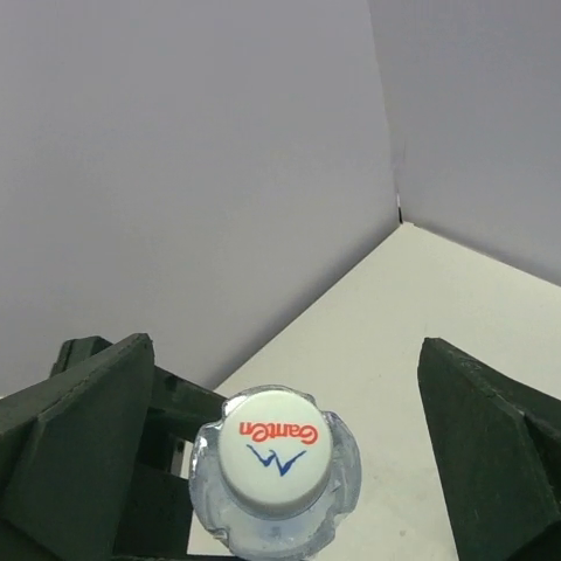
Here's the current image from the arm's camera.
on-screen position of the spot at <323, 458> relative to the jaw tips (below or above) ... below
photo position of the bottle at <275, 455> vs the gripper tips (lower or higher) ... lower
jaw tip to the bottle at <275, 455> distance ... 3.2 cm
